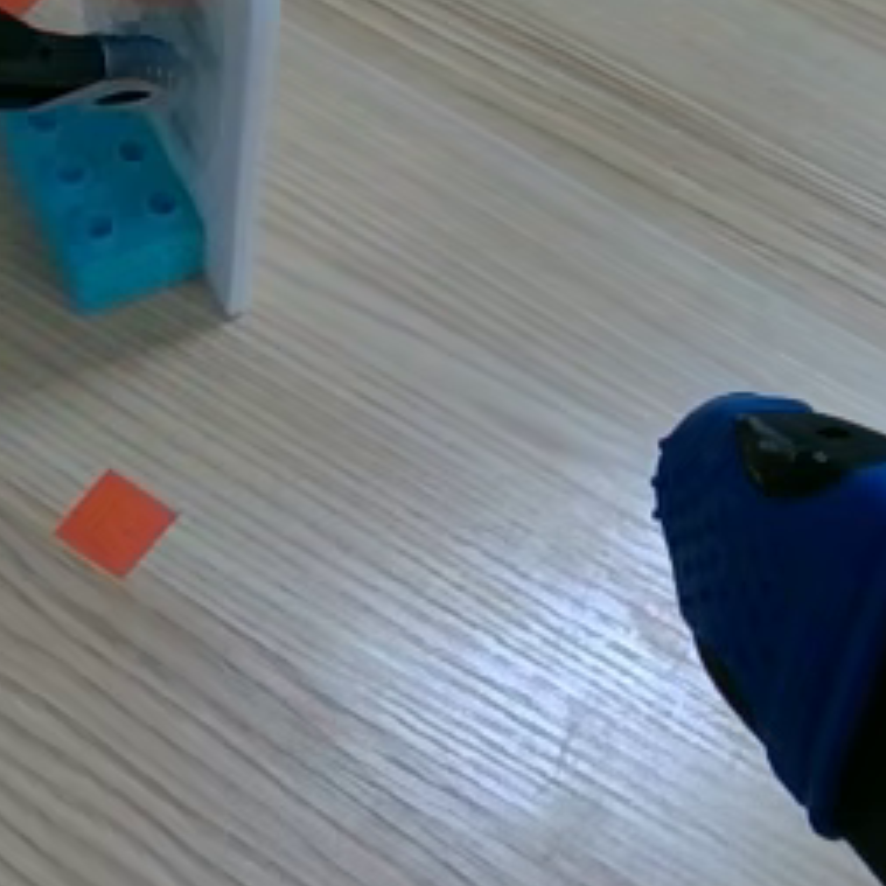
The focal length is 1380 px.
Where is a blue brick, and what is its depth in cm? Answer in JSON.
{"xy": [110, 204], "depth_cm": 32.3}
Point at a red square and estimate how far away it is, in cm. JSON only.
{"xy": [120, 520], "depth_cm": 30.8}
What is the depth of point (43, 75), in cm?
25.7
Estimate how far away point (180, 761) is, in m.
0.28
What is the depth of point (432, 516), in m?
0.32
